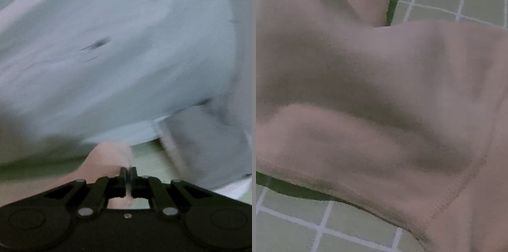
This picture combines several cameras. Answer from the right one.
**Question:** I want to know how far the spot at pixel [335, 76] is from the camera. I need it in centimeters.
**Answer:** Around 15.5 cm

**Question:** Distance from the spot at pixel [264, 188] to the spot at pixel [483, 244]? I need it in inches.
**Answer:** Around 4.7 in

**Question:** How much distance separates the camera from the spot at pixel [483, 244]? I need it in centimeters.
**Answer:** Around 14.0 cm

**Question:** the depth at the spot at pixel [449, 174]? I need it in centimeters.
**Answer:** Around 15.6 cm

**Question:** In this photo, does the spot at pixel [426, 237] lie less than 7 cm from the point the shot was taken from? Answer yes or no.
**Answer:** No

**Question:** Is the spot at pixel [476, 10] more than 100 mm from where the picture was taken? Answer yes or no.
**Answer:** Yes

